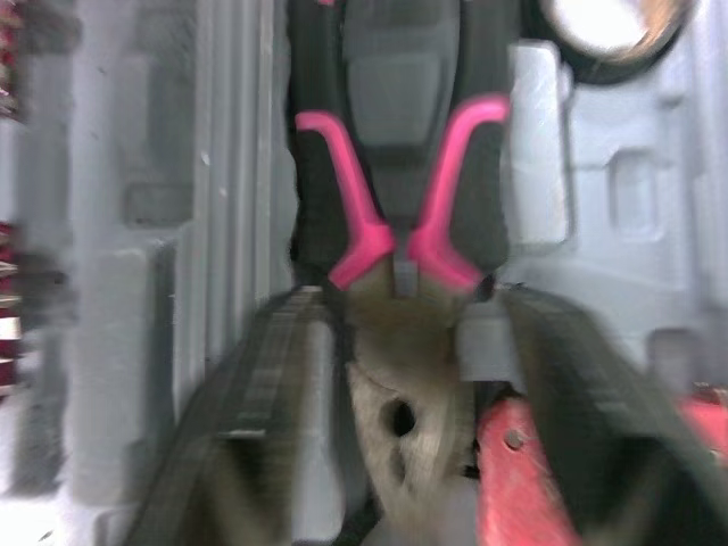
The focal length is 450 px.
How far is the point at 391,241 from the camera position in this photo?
0.349 ft

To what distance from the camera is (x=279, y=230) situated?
0.11 meters

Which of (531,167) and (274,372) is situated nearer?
(274,372)

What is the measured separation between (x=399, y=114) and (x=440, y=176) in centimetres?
2.0

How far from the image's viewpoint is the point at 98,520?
0.12 m

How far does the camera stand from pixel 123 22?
0.407ft

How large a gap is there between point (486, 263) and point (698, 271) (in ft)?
0.18

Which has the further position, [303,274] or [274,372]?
[303,274]

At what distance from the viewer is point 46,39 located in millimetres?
124

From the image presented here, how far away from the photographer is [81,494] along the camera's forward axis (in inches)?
4.66

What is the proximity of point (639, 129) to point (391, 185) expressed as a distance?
6.5 centimetres

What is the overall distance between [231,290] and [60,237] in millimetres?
51

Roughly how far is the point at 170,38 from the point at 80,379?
0.10 m

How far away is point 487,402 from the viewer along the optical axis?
11.0 cm

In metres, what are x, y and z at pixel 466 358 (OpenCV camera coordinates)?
(0.025, 0.021, 0.108)

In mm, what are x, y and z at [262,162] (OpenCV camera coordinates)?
(-25, -28, 111)

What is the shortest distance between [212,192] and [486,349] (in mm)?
80

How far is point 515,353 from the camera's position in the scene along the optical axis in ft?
0.34

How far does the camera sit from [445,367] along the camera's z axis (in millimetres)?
110

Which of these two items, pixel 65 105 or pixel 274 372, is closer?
pixel 274 372

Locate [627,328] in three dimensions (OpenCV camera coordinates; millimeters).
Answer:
(67, 14, 111)
